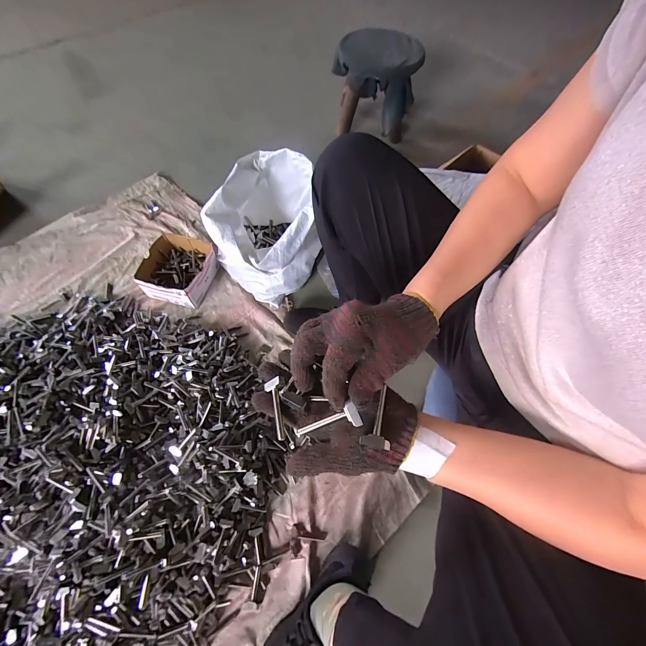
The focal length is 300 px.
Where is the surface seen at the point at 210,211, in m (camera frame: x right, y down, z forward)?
(-0.214, -0.212, 0.578)

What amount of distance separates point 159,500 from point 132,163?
3.595 ft

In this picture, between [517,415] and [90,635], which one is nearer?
[517,415]

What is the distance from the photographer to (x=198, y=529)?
1.694 feet

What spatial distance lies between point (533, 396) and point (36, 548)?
71.6cm

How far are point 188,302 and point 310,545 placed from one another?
55.9 cm

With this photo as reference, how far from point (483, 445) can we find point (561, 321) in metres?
0.128

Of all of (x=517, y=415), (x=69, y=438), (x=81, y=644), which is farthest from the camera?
(x=69, y=438)

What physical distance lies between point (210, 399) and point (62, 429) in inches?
9.99

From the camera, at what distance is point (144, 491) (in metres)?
0.517

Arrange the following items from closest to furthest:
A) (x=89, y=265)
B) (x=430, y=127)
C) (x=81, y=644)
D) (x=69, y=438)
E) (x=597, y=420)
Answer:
(x=597, y=420) → (x=81, y=644) → (x=69, y=438) → (x=89, y=265) → (x=430, y=127)

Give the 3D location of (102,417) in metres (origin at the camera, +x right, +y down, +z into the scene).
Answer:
(-0.405, 0.173, 0.557)

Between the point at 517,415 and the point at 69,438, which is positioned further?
the point at 69,438

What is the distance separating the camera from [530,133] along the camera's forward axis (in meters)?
0.299

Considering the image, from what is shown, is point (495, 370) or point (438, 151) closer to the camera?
point (495, 370)

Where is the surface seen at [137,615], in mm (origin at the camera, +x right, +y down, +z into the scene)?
(-278, 439, 456)

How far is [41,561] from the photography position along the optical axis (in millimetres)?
461

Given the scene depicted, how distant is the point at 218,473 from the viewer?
54.2 centimetres

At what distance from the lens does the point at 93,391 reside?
23.31 inches

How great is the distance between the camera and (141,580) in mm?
464

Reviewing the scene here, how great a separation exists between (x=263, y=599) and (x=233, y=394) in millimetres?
341

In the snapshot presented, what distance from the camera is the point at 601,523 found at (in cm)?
22.4

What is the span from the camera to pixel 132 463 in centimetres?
54.9
